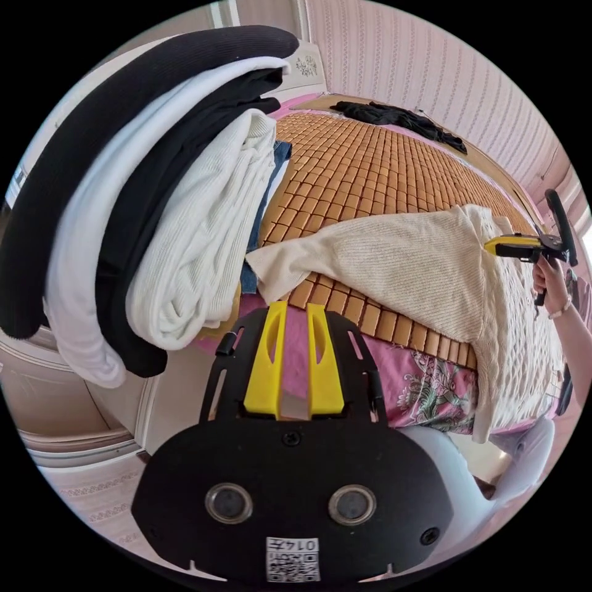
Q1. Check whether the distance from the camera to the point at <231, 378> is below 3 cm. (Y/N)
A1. N.

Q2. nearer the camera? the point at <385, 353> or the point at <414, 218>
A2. point at <385, 353>

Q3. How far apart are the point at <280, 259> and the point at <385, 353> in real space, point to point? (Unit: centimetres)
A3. 19.4

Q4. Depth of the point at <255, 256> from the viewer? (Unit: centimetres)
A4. 23.1

